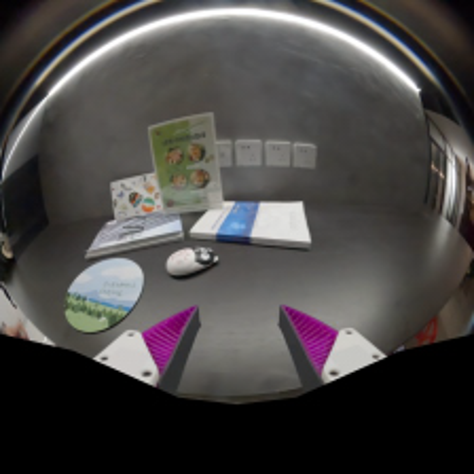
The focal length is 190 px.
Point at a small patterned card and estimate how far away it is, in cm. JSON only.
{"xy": [134, 195], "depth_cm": 60.2}
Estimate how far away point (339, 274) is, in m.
0.331
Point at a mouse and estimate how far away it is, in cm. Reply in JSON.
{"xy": [183, 263], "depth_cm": 34.1}
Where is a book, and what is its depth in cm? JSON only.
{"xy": [278, 225], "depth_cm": 47.9}
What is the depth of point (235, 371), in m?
0.183
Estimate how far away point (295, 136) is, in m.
0.561
